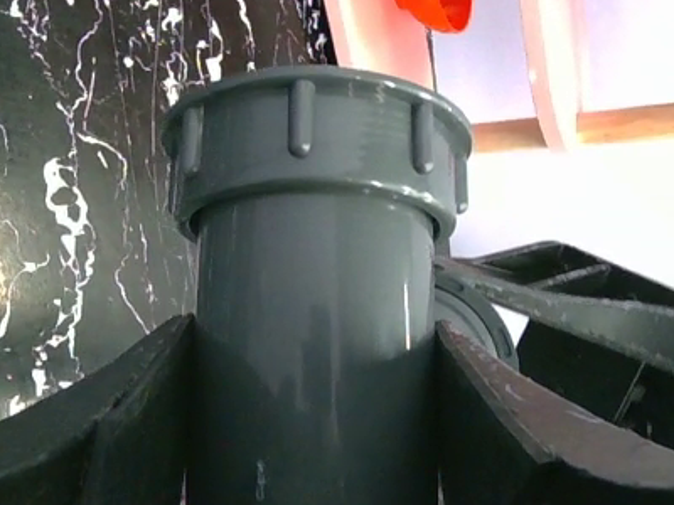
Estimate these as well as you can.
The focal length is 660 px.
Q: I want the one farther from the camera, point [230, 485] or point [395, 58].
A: point [395, 58]
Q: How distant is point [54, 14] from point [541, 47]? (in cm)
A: ~34.5 cm
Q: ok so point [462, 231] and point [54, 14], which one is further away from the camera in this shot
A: point [462, 231]
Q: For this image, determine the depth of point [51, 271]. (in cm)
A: ~34.9 cm
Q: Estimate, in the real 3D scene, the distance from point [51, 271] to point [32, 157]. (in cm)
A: ~6.2 cm
